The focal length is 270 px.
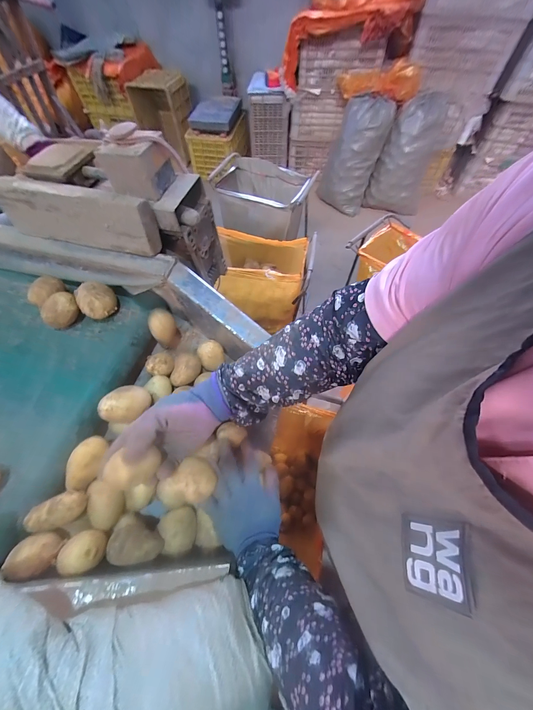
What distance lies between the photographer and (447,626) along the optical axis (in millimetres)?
136

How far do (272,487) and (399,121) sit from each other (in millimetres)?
1955

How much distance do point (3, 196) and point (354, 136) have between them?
176.3 cm

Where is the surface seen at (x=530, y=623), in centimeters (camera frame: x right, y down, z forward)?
(10.9, 11.1, 11.1)

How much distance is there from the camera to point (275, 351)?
0.326m

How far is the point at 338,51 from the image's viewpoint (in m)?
1.561

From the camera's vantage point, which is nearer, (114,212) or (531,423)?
(531,423)

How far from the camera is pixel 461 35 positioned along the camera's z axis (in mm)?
1275

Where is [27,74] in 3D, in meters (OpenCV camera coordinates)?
(-1.460, -1.712, 1.651)

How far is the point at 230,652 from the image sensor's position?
9.78 inches

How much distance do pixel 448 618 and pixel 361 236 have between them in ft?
2.837

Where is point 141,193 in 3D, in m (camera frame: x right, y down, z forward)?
(-0.196, -0.254, 0.425)

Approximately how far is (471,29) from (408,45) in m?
0.284

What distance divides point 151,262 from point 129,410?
0.243 m

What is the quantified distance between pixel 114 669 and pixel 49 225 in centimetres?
59.2

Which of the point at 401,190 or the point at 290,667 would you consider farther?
the point at 401,190

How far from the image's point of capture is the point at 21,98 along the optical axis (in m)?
1.690

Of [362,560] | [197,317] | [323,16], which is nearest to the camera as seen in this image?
[362,560]

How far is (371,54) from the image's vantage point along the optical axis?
1452mm

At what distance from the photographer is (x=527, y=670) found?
0.351 feet

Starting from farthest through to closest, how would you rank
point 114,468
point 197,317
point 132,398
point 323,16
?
point 323,16 → point 197,317 → point 132,398 → point 114,468

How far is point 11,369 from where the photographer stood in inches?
15.93
